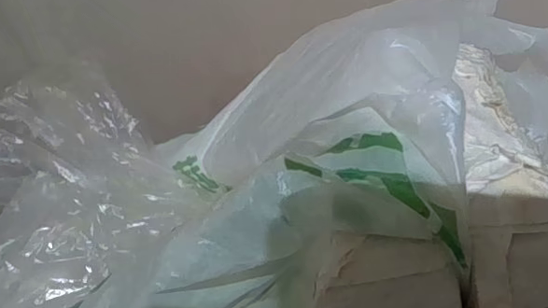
Which one is closer to the lens, the point at (312,1) or the point at (90,53), in this image?

The point at (312,1)

For this image, determine the depth of the point at (160,12). Roughly is fine. Spell it out.

Sixty-five centimetres

What is the distance between the point at (160,12) and the point at (133,90), measured point to point? Roughly is fine. Spell it out.

Thirteen centimetres

Distance of the point at (46,16) from the lens? Roughly is fine. Spell it out.

Sixty-eight centimetres

Q: distance between the point at (46,16) and the point at (176,91)? Roughly is fine. Spell it out.

Sixteen centimetres

